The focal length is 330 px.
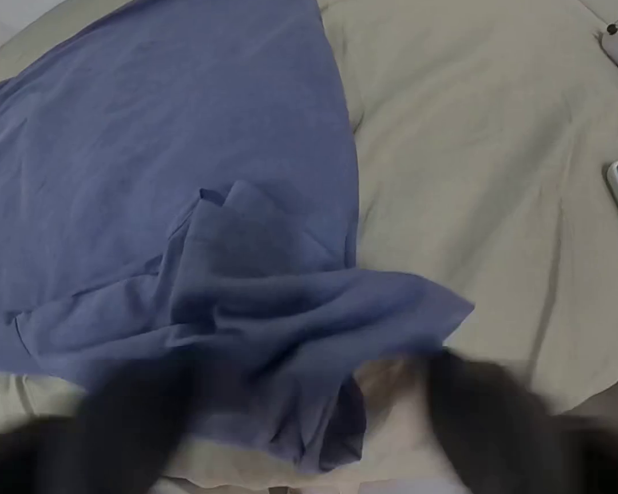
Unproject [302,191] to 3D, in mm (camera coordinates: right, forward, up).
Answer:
(-3, 170, 29)

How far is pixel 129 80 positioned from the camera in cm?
25.2

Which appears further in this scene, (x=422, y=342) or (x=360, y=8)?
(x=360, y=8)

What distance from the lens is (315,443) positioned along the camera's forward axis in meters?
0.139

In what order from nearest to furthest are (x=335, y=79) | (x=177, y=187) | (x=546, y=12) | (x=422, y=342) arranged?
1. (x=422, y=342)
2. (x=177, y=187)
3. (x=335, y=79)
4. (x=546, y=12)

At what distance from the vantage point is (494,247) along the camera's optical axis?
14.4 cm

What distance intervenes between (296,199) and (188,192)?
6.4cm

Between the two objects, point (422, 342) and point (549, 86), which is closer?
point (422, 342)

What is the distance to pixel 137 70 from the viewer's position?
258mm

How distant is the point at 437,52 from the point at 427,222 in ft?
0.517

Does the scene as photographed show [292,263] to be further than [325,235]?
Yes

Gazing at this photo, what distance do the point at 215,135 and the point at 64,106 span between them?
22.1 centimetres

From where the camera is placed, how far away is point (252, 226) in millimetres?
198

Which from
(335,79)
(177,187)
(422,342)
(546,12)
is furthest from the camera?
(546,12)

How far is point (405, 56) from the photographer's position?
0.702ft

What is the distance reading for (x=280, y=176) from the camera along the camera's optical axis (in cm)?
17.6

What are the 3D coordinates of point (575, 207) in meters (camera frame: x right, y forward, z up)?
(0.152, 0.144, 0.018)

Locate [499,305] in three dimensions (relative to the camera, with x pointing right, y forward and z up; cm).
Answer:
(8.7, 13.2, -2.9)

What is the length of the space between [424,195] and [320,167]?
59 mm

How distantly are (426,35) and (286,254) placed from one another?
21.9 centimetres

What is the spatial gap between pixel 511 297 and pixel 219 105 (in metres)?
0.213

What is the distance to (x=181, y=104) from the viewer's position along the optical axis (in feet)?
0.709

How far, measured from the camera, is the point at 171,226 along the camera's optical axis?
0.557 feet
